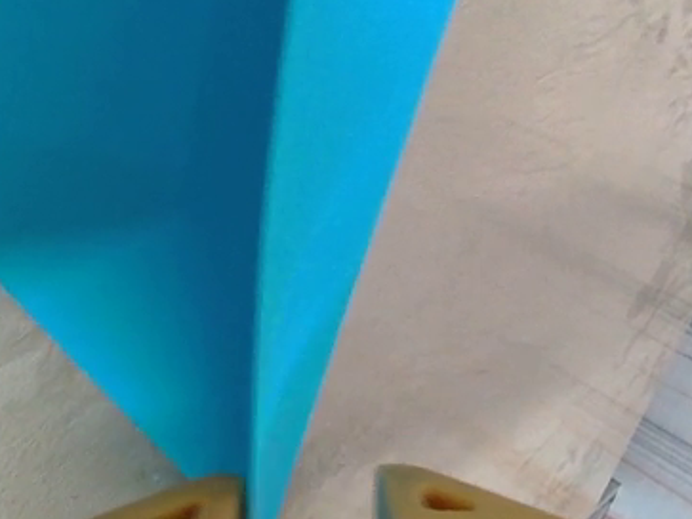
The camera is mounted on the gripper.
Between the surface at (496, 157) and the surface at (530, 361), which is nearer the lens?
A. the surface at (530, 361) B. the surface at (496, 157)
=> B
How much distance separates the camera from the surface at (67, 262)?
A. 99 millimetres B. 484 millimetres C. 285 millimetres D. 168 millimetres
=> A
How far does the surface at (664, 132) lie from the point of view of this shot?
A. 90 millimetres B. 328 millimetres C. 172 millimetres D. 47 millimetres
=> B
